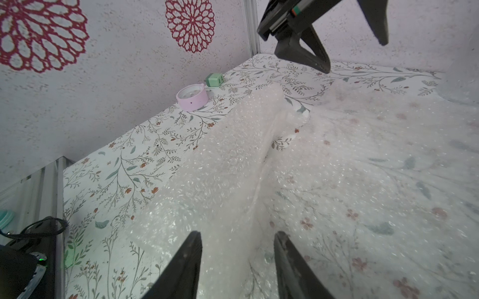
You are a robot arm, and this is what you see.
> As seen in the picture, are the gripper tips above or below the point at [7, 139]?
below
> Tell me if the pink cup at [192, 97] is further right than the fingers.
no
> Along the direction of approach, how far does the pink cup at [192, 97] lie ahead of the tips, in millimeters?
416 millimeters
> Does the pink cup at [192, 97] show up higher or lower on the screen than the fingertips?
higher
